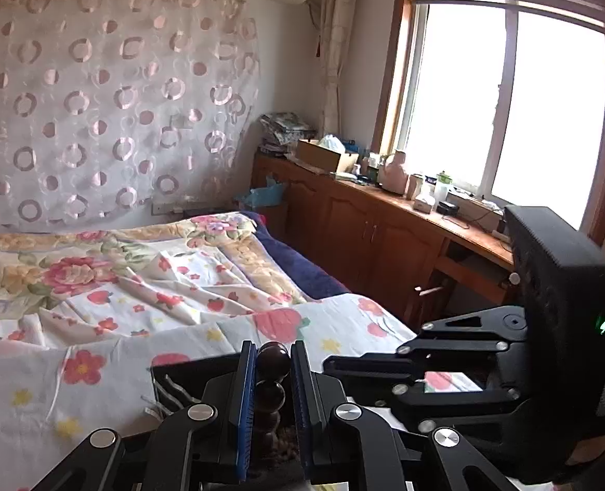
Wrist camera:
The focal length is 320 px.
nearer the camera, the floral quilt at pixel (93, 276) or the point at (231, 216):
The floral quilt at pixel (93, 276)
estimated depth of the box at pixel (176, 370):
25.7 cm
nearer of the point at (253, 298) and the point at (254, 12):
The point at (253, 298)
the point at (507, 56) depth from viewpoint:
126.2 cm
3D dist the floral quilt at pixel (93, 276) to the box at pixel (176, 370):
82.6 cm
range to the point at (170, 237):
123.2 cm
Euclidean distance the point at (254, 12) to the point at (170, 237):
169.8 cm
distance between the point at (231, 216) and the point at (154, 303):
72.3 cm
